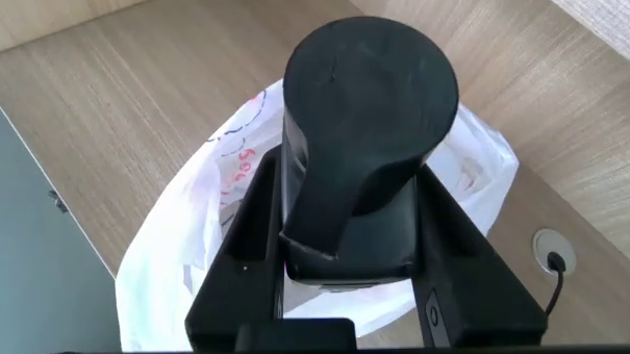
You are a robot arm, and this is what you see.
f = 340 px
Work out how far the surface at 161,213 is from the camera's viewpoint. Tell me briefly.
About 250 millimeters from the camera.

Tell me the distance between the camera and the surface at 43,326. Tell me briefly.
Depth: 717 millimeters.

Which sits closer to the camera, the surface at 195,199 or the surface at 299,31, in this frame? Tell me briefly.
the surface at 195,199

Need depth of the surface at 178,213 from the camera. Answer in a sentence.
I'd estimate 258 millimeters.

